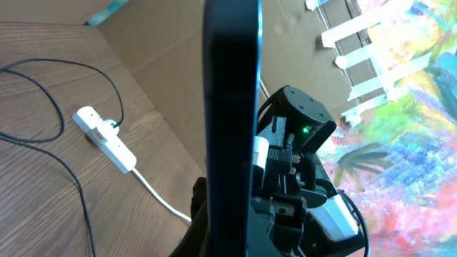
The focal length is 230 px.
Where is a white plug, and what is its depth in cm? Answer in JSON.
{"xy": [97, 128], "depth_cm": 58.0}
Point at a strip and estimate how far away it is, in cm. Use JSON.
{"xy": [337, 32], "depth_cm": 86.4}
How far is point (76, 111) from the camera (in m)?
0.603
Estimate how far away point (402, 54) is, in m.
0.886
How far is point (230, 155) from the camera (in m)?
0.054
